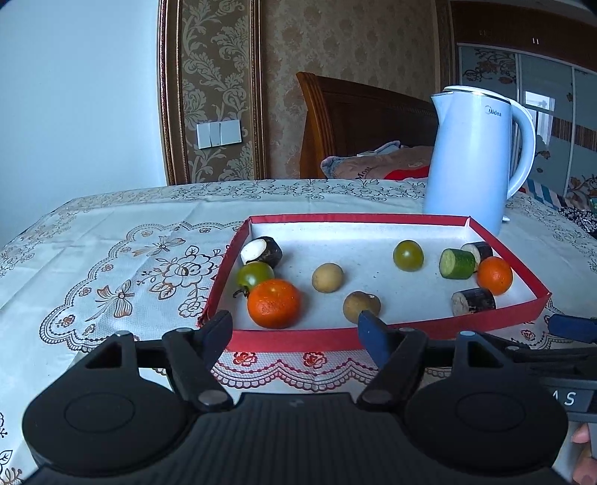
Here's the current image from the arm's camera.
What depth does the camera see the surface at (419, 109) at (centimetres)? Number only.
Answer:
181.7
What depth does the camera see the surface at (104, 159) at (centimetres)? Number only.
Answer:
73.7
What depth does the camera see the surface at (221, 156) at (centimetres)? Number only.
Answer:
95.3
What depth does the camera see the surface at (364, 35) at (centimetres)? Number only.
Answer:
128.2
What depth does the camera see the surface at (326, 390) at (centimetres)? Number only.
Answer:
17.2
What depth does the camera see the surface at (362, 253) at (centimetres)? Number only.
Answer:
32.4
